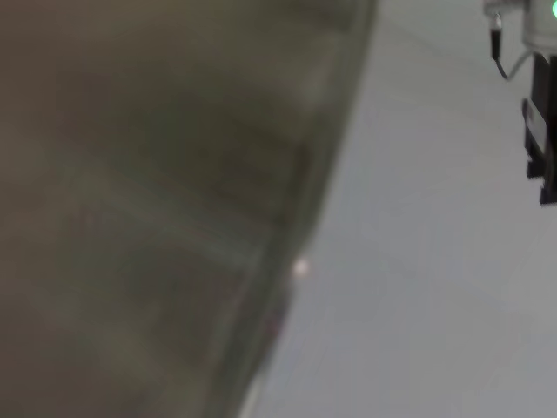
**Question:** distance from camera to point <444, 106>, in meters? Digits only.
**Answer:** 0.410

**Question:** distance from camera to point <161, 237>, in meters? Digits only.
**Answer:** 0.367

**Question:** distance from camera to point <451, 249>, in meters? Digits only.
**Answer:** 0.383

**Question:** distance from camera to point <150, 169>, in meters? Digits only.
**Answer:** 0.375

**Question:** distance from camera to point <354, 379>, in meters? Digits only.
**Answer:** 0.365

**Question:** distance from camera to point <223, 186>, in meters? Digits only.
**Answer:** 0.379

